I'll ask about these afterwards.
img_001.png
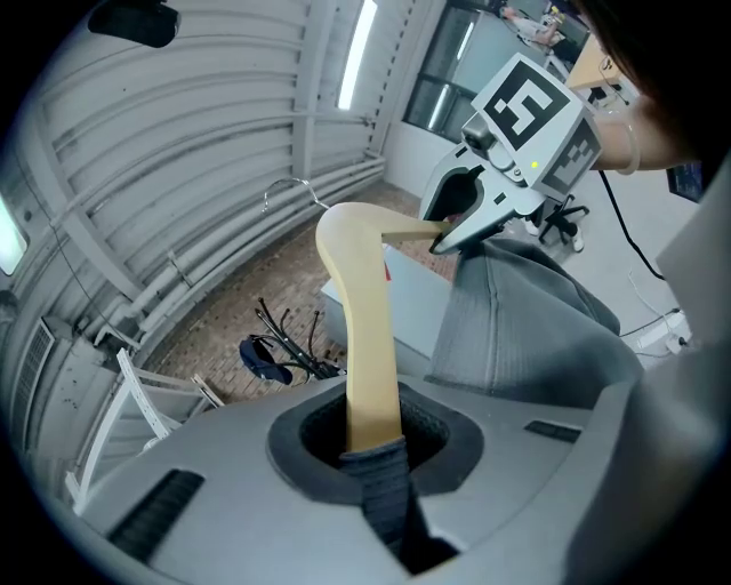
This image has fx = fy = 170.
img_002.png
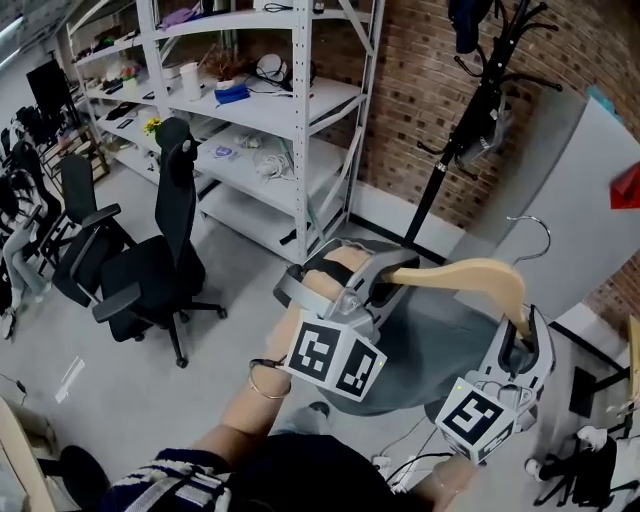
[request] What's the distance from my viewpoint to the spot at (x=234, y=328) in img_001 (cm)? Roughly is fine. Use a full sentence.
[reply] The camera sees the spot at (x=234, y=328) in img_001 at a depth of 108 centimetres.
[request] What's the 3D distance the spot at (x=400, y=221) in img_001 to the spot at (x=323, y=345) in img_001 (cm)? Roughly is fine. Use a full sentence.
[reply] The distance of the spot at (x=400, y=221) in img_001 from the spot at (x=323, y=345) in img_001 is about 120 centimetres.
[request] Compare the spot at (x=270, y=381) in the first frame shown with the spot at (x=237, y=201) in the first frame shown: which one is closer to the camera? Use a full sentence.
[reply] Of the spot at (x=270, y=381) in the first frame shown and the spot at (x=237, y=201) in the first frame shown, the lower depth value goes to the spot at (x=270, y=381) in the first frame shown.
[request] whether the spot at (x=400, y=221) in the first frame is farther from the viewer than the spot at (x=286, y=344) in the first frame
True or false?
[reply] false
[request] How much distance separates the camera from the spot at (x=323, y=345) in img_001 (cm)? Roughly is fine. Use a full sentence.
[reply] Seen from the camera, the spot at (x=323, y=345) in img_001 lies at a depth of 120 centimetres.
